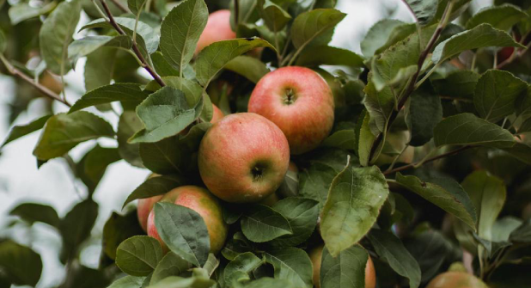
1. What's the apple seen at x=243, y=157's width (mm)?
Close to 73 mm.
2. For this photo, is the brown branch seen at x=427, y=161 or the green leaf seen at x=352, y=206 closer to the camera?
Closer: the green leaf
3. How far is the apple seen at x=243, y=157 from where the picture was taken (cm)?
Depth: 63.7 cm.
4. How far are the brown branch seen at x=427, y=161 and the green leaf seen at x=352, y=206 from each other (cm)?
It's about 14.3 cm.
